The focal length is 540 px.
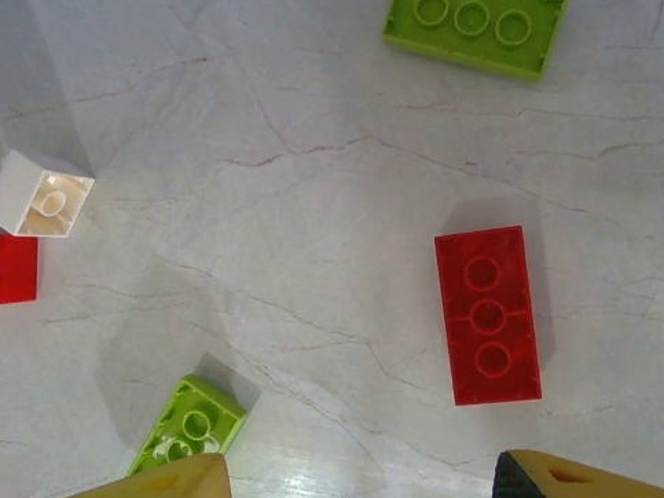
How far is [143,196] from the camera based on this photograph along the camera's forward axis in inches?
9.88

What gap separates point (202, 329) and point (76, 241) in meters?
0.075

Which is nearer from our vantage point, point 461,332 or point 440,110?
point 461,332

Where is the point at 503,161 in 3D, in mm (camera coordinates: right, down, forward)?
(69, -35, 215)

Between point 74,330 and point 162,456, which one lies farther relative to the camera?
point 74,330

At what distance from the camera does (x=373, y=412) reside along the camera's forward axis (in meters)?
0.227

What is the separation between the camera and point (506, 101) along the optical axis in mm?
215

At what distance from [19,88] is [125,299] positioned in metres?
0.113

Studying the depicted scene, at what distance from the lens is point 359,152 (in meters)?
0.228

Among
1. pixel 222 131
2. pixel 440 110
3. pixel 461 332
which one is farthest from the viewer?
pixel 222 131

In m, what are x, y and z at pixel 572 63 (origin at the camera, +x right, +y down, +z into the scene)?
(0.094, -0.072, 0.209)

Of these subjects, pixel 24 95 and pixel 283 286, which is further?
pixel 24 95

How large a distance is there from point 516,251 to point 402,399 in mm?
79

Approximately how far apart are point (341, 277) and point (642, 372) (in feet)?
0.413

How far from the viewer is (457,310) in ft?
0.655

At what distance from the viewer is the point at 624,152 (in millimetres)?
205

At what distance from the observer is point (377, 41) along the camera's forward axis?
0.227 metres

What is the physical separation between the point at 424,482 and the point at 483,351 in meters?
0.068

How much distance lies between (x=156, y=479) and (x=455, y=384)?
5.49 inches

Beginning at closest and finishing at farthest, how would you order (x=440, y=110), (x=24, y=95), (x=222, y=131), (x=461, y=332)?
(x=461, y=332), (x=440, y=110), (x=222, y=131), (x=24, y=95)

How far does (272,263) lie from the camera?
0.778 ft

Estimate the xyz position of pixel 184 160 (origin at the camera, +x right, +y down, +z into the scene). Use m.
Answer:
(-0.065, -0.039, 0.246)

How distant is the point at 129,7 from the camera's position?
0.252m
